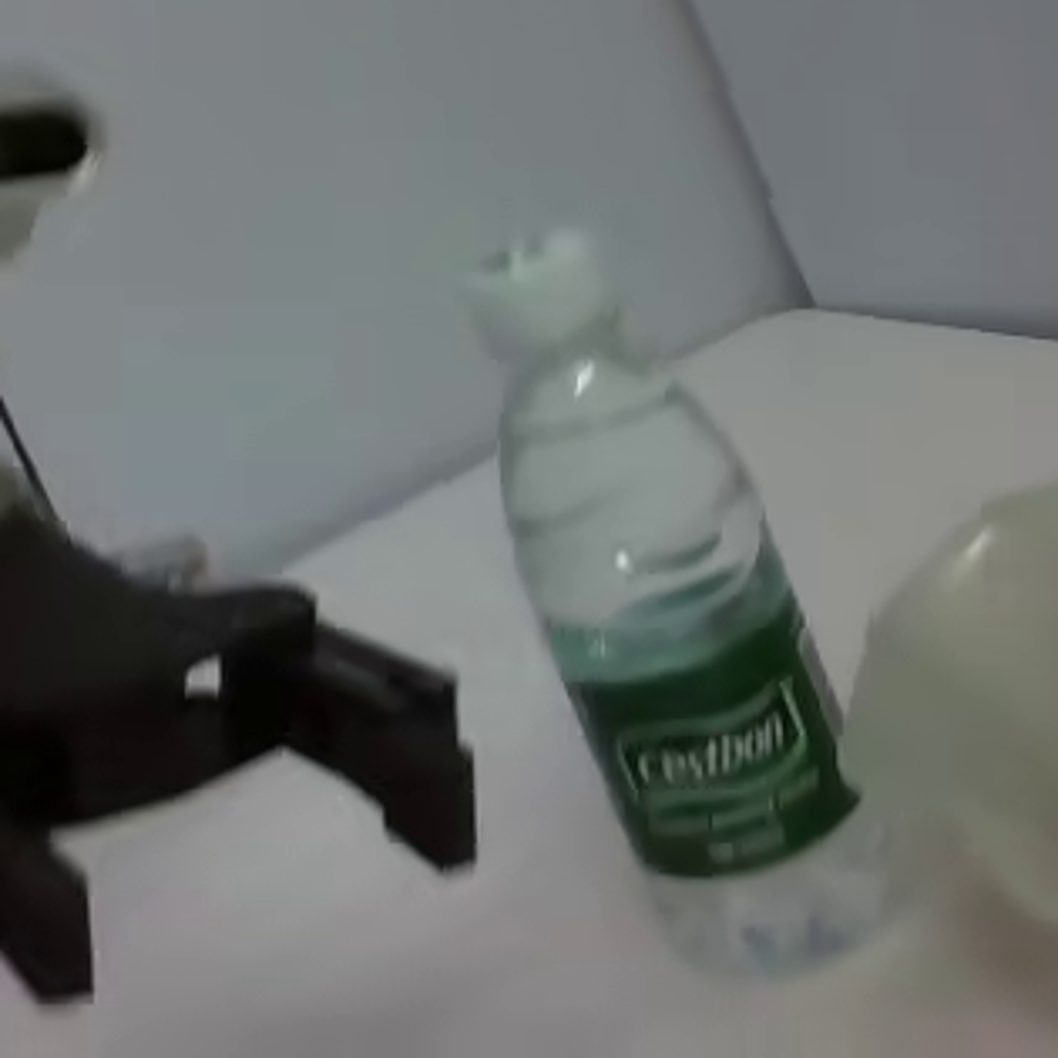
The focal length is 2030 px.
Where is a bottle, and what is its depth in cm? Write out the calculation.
Position in the image: (670, 656)
Edge pixels: (528, 248), (805, 966)
Apparent span = sqrt((805 - 528)^2 + (966 - 248)^2) = 770 px
True span ≈ 17.7 cm
Depth = focal length * true span / apparent span = 2030 * 17.7 / 770 = 46.7 cm
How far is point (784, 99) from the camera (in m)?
0.892
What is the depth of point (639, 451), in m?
0.461
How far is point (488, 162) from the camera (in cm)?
91.5
